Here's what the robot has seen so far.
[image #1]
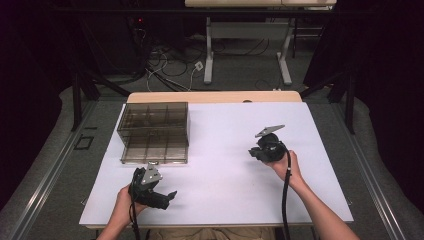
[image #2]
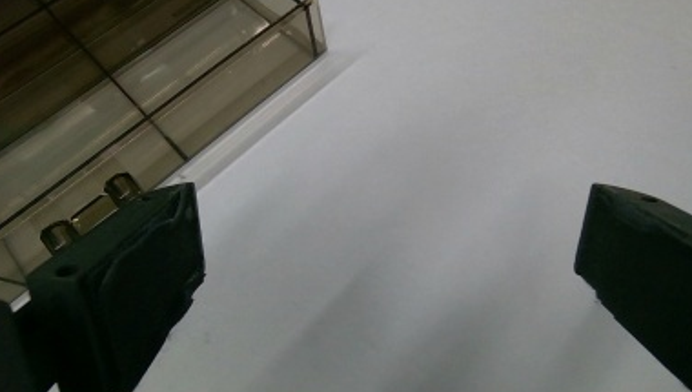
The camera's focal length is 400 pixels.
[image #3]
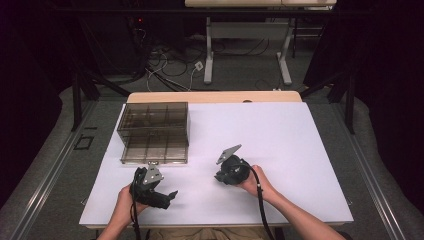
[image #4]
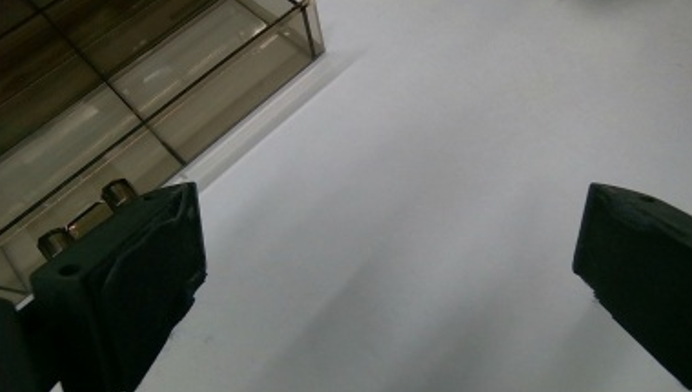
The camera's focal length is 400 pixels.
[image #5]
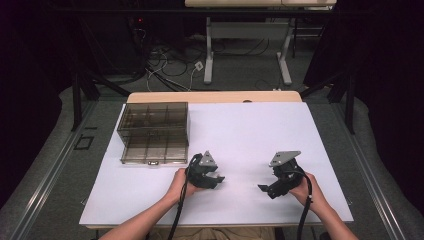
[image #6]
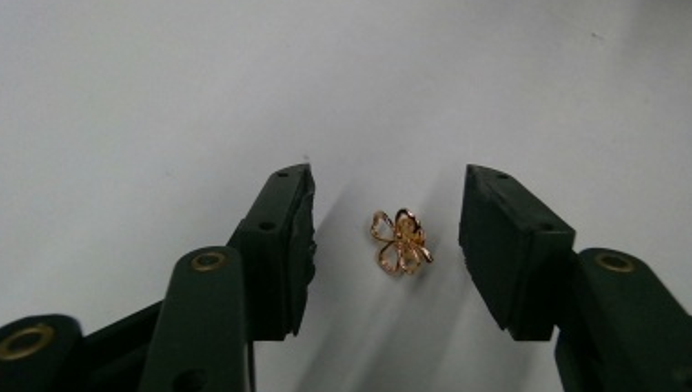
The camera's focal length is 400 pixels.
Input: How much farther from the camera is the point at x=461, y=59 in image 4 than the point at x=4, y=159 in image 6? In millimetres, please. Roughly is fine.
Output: 45
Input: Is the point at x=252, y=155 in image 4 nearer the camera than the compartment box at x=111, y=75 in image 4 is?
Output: yes
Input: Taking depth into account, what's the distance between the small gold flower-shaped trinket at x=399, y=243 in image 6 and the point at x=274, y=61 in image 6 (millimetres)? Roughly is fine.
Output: 77
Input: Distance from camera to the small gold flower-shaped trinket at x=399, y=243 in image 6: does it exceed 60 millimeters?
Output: yes
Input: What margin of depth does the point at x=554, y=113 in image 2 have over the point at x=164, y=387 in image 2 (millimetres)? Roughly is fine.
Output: 21
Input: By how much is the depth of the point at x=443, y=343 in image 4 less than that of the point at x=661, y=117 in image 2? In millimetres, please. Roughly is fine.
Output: 20
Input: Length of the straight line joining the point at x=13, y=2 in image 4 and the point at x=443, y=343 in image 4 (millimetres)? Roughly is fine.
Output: 219
